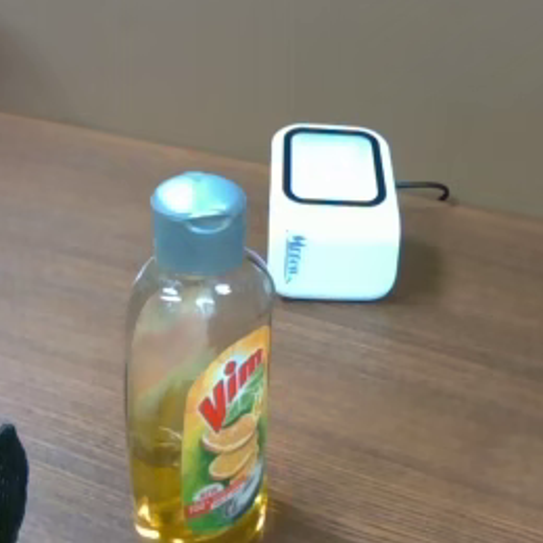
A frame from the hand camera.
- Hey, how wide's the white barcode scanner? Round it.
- Approx. 0.09 metres.
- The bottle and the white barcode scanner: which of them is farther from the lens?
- The white barcode scanner.
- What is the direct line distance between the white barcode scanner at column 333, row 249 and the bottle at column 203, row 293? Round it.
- Approx. 0.23 metres.
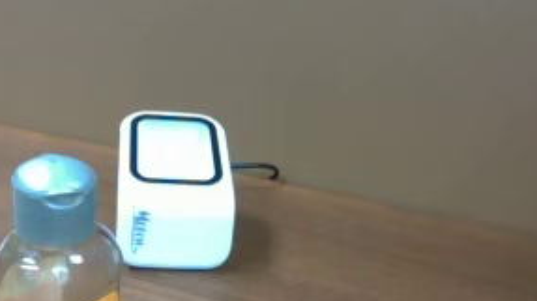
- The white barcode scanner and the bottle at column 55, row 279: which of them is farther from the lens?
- The white barcode scanner.
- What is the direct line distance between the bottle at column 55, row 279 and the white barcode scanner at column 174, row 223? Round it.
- Approx. 0.23 metres.
